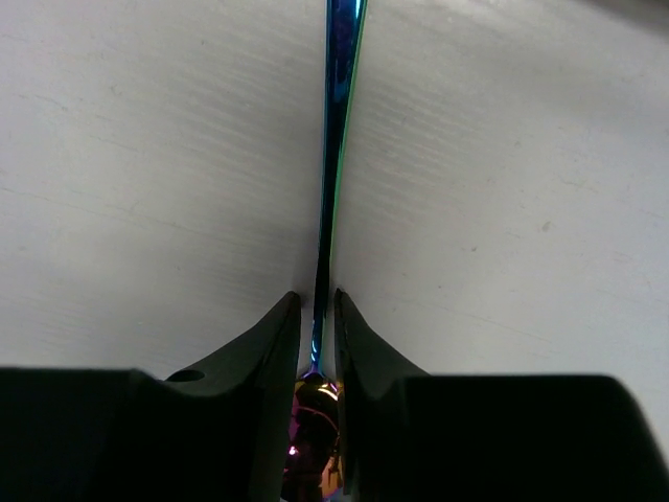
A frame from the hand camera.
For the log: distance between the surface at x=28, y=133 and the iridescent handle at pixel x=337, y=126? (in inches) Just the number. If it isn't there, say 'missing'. 3.6
